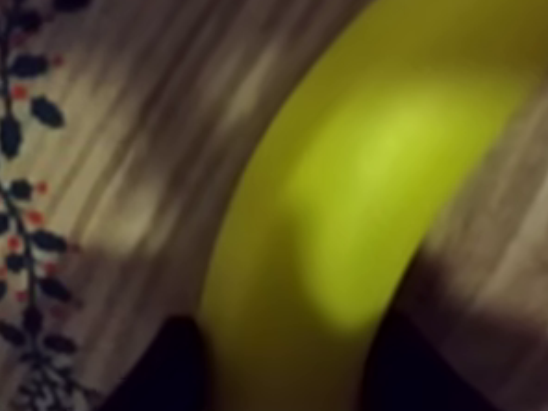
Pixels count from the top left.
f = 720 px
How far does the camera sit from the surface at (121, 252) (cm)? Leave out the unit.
15.0
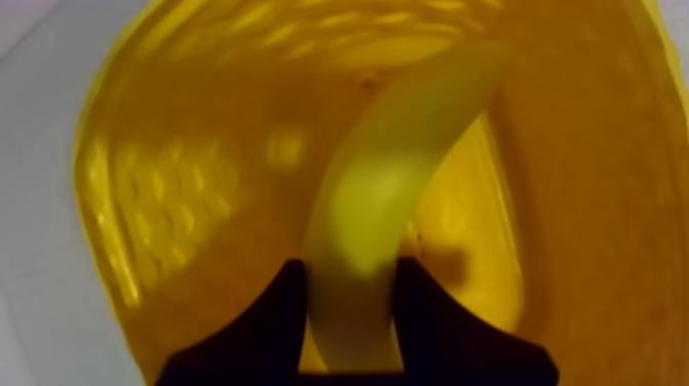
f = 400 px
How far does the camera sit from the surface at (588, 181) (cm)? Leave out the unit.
14.5
